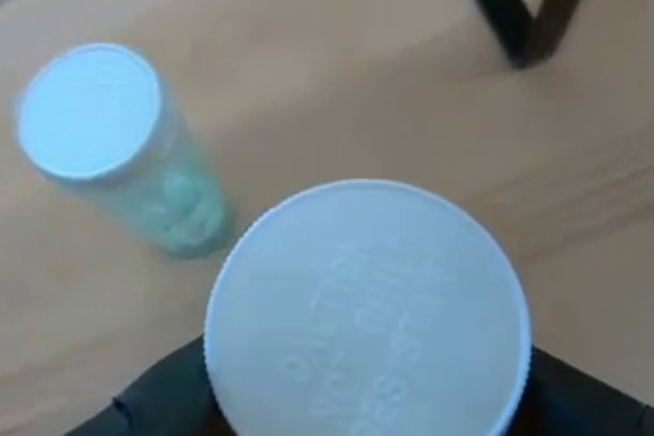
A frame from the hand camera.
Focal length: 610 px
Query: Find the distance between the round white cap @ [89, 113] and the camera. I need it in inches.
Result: 4.3
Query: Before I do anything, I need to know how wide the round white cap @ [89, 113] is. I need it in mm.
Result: 27
